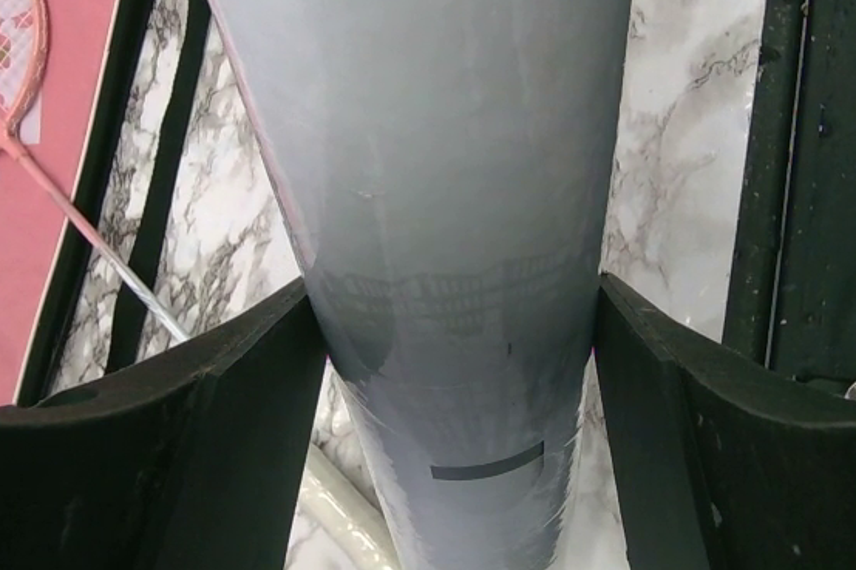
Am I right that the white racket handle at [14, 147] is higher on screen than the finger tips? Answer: Yes.
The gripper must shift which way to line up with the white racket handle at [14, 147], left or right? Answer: That's left.
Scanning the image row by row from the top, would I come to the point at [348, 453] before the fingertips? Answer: No.
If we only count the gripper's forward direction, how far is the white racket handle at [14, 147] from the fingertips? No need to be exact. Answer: Approximately 21 centimetres.
